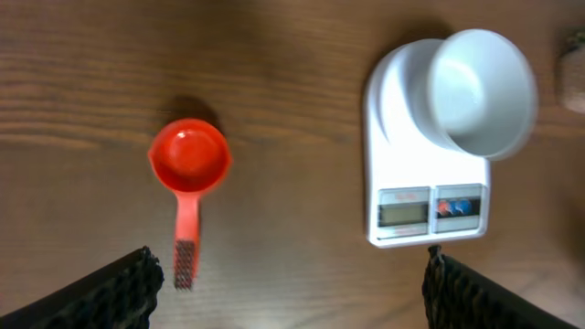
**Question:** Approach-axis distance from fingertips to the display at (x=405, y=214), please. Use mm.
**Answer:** about 195 mm

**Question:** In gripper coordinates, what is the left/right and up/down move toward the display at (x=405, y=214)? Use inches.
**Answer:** right 4.7 in / down 4.6 in

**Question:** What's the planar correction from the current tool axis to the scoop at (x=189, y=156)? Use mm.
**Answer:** left 96 mm / down 41 mm

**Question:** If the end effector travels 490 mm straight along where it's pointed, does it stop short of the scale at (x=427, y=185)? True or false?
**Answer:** false

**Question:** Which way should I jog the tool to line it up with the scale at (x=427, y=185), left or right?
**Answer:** right

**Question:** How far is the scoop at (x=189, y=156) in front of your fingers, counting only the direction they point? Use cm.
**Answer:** about 17.7 cm

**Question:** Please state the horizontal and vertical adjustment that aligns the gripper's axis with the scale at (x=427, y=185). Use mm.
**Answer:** right 146 mm / down 92 mm

